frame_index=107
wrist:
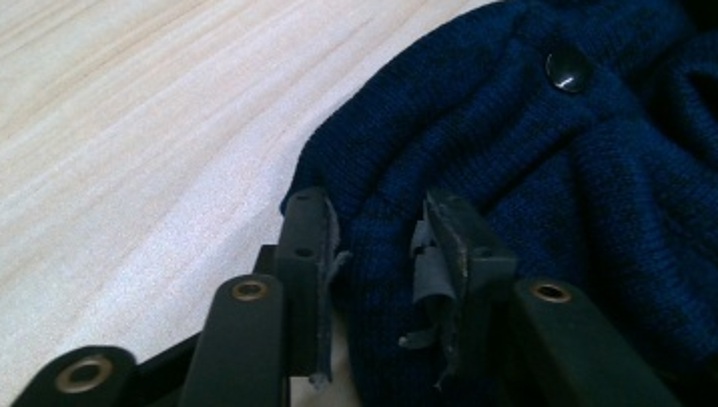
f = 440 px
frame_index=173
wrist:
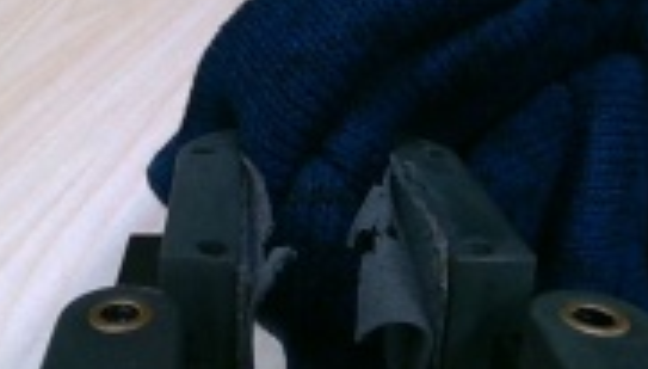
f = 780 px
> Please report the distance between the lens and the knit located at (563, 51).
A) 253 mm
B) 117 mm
B
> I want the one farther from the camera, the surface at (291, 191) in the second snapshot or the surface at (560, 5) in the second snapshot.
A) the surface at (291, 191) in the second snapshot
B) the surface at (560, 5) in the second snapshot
B
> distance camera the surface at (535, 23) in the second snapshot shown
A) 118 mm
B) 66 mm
A
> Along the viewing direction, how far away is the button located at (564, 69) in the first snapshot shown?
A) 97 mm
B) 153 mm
A
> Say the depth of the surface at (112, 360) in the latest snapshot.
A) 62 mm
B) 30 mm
A
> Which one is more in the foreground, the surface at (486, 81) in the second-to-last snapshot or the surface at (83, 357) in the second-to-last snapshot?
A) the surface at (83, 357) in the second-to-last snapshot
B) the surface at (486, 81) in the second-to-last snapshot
A
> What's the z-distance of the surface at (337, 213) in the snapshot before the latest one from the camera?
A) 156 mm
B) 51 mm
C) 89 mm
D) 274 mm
C
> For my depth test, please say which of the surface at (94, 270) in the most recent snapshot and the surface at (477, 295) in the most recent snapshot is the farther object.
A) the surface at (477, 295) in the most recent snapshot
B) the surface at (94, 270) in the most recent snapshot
B
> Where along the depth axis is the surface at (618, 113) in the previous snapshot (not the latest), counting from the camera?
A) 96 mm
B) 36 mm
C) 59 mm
A
